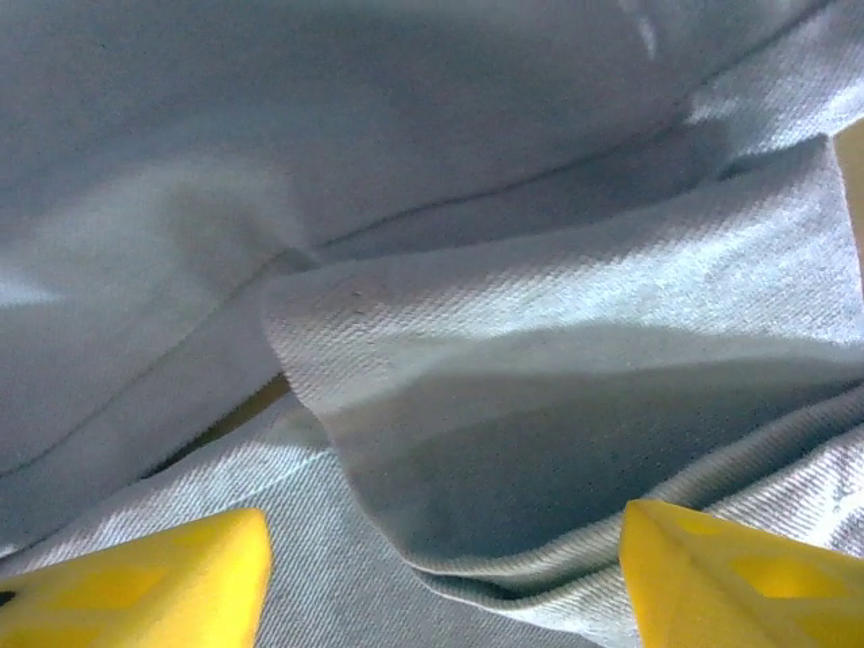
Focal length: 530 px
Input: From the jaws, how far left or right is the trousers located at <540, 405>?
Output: 2.5 centimetres to the right
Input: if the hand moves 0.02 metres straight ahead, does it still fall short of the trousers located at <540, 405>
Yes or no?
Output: yes
